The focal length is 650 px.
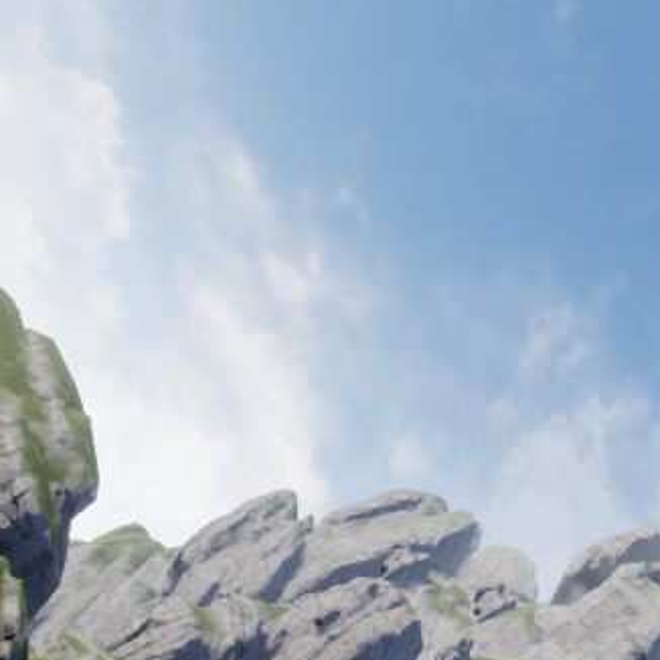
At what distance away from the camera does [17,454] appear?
75276 mm

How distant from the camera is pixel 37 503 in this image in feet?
245

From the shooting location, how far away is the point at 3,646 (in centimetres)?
5265

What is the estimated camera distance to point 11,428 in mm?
77534

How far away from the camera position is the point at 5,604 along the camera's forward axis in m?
53.8

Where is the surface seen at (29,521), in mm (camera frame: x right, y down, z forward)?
(-27305, 16884, 73861)

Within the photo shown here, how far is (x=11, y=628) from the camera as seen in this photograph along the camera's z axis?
175ft

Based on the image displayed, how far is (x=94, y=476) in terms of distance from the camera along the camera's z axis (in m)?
86.7

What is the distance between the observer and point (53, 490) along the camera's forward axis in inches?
3106

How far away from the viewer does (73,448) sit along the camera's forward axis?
83825 mm
